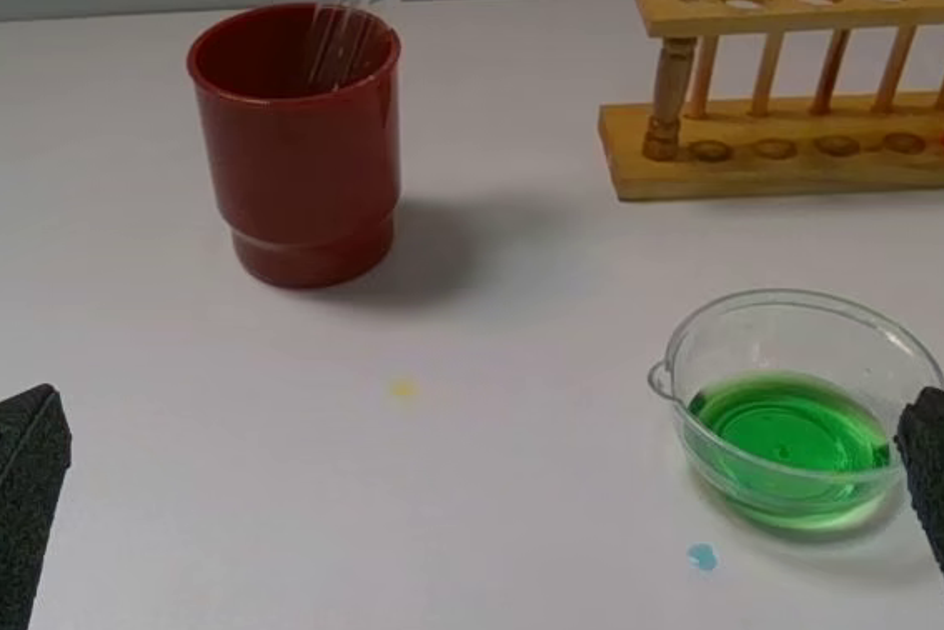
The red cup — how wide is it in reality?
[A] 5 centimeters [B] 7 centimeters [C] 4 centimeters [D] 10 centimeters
B
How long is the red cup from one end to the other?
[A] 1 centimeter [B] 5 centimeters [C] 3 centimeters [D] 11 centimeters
D
